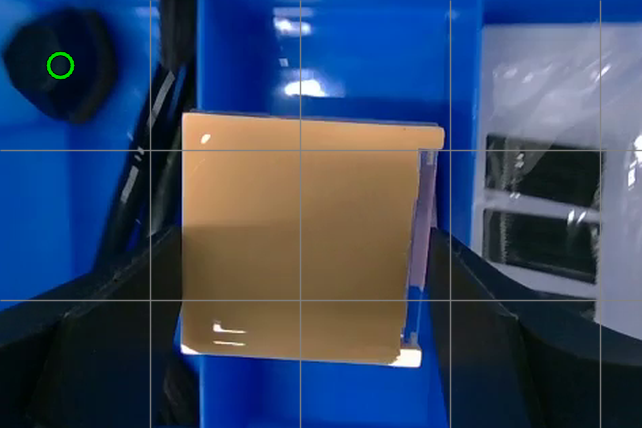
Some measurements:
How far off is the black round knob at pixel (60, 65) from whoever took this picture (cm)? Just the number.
18.9
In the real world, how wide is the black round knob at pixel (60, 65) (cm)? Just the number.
4.1
